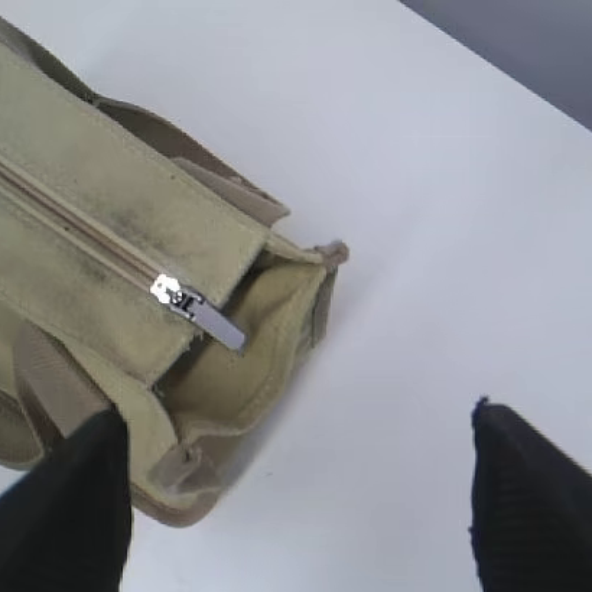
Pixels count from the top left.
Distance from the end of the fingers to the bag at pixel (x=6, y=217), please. 8.1 inches
